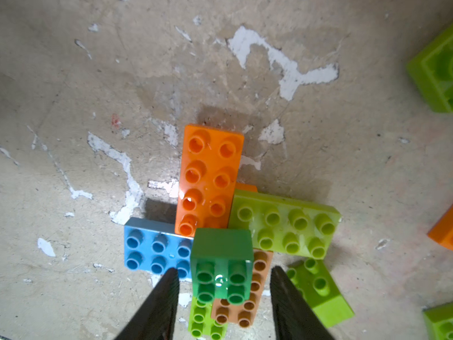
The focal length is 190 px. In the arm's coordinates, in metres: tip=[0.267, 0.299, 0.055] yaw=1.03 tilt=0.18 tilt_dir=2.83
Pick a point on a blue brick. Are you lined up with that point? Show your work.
Blue brick: pixel (155, 247)
Spot straight below the gripper: (224, 275)
Offset right in the picture ≈ -0.045 m
Offset up in the picture ≈ -0.005 m, after correcting for the viewing angle (in raw pixels, the point is above the landing spot)
Picture right, in the arm's axes = (cos(yaw), sin(yaw)) = (cos(1.03), sin(1.03)) = (0.515, 0.857)
Picture up, in the arm's axes = (-sin(yaw), cos(yaw)) = (-0.857, 0.515)
Move = offset right × picture right + offset up × picture up = -0.045 × (0.515, 0.857) + (-0.005) × (-0.857, 0.515) = (-0.019, -0.041) m
Target = tip + move = (0.267, 0.299) + (-0.019, -0.041) = (0.248, 0.258) m
Distance to move = √((-0.019)² + (-0.041)²) = 0.045 m
Lined up (within 0.02 m)? 0.045 ≥ 0.02, so no
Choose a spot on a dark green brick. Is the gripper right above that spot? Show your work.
Dark green brick: pixel (220, 265)
Spot straight below the gripper: (224, 275)
Offset right in the picture ≈ -0.002 m
Offset up in the picture ≈ 0.005 m
Picture right, in the arm's axes = (cos(yaw), sin(yaw)) = (cos(1.03), sin(1.03)) = (0.515, 0.857)
Picture up, in the arm's axes = (-sin(yaw), cos(yaw)) = (-0.857, 0.515)
Move = offset right × picture right + offset up × picture up = -0.002 × (0.515, 0.857) + 0.005 × (-0.857, 0.515) = (-0.005, 0.001) m
Target = tip + move = (0.267, 0.299) + (-0.005, 0.001) = (0.262, 0.300) m
Distance to move = √((-0.005)² + 0.001²) = 0.005 m
Lined up (within 0.02 m)? 0.005 < 0.02, so yes
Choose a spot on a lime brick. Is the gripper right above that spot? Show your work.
Lime brick: pixel (284, 226)
Spot straight below the gripper: (224, 275)
Offset right in the picture ≈ 0.034 m
Offset up in the picture ≈ 0.013 m
Picture right, in the arm's axes = (cos(yaw), sin(yaw)) = (cos(1.03), sin(1.03)) = (0.515, 0.857)
Picture up, in the arm's axes = (-sin(yaw), cos(yaw)) = (-0.857, 0.515)
Move = offset right × picture right + offset up × picture up = 0.034 × (0.515, 0.857) + 0.013 × (-0.857, 0.515) = (0.006, 0.036) m
Target = tip + move = (0.267, 0.299) + (0.006, 0.036) = (0.273, 0.335) m
Distance to move = √(0.006² + 0.036²) = 0.036 m
Lined up (within 0.02 m)? 0.036 ≥ 0.02, so no
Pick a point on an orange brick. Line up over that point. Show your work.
Orange brick: pixel (210, 179)
Spot straight below the gripper: (224, 275)
Offset right in the picture ≈ -0.010 m
Offset up in the picture ≈ 0.040 m
Picture right, in the arm's axes = (cos(yaw), sin(yaw)) = (cos(1.03), sin(1.03)) = (0.515, 0.857)
Picture up, in the arm's axes = (-sin(yaw), cos(yaw)) = (-0.857, 0.515)
Move = offset right × picture right + offset up × picture up = -0.010 × (0.515, 0.857) + 0.040 × (-0.857, 0.515) = (-0.039, 0.012) m
Target = tip + move = (0.267, 0.299) + (-0.039, 0.012) = (0.228, 0.311) m
Distance to move = √((-0.039)² + 0.012²) = 0.041 m
Lined up before the move (within 0.02 m)? 0.041 ≥ 0.02, so no
